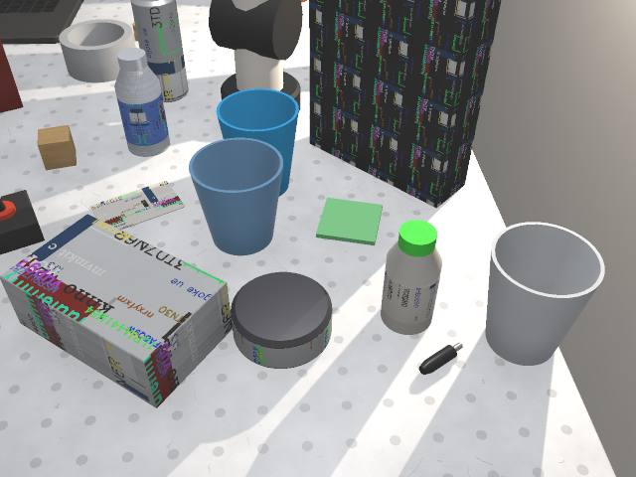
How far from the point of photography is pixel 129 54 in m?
0.70

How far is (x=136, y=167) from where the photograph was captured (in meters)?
0.74

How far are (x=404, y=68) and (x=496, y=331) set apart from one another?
26.5cm

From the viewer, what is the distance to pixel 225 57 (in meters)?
0.95

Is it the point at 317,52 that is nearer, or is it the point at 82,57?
the point at 317,52

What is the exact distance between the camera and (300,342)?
0.52 meters

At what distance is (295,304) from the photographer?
1.774 ft

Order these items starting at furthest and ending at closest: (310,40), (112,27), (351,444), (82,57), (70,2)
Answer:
(70,2) → (112,27) → (82,57) → (310,40) → (351,444)

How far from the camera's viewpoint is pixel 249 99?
69.0cm

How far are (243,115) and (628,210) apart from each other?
71.7 cm

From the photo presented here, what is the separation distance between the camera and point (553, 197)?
1.38 meters

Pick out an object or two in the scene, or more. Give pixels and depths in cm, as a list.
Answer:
- card [138,206]: 69.0 cm
- tile [350,221]: 66.7 cm

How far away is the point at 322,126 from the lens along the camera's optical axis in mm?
749

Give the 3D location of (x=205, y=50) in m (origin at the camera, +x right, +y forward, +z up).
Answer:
(-0.168, 0.965, 0.280)

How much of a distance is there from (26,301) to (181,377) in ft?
0.46

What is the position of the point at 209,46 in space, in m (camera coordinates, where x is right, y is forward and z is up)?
(-0.163, 0.975, 0.289)

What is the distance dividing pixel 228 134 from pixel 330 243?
5.86 inches
